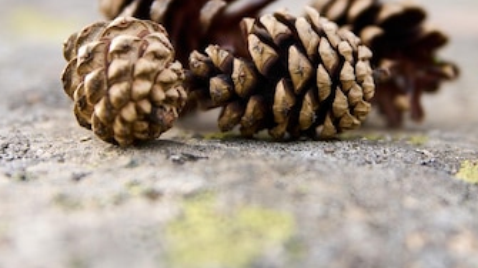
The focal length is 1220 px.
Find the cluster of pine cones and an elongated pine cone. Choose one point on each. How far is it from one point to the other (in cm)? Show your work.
Cluster of pine cones: at (241, 46), depth ~ 30.2 cm
Elongated pine cone: at (286, 77), depth ~ 29.1 cm
Offset in the image plane ~ 1.3 cm
Depth offset = 30.2 - 29.1 = 1.1 cm
Total distance = sqrt(offset in the image plane**2 + depth offset**2) = sqrt(1.3**2 + 1.1**2) = 1.7 cm
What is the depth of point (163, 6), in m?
0.304
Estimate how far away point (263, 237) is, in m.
0.239
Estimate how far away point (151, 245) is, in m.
0.235
